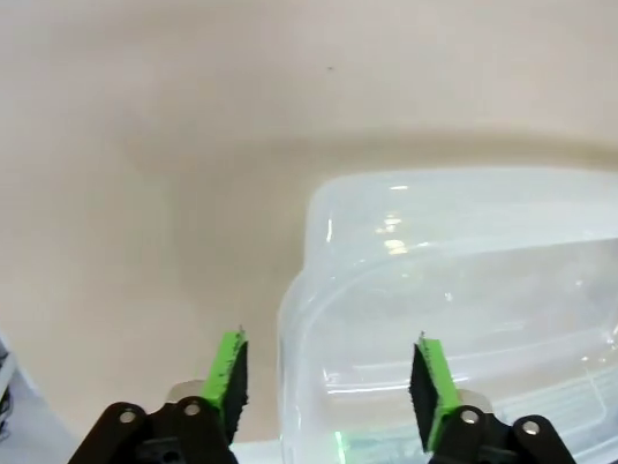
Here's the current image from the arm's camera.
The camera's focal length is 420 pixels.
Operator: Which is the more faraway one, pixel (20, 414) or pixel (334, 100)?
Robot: pixel (20, 414)
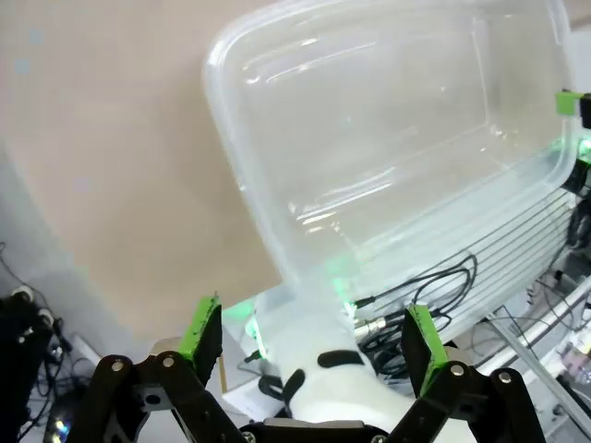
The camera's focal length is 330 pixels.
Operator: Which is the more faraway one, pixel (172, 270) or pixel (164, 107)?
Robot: pixel (172, 270)
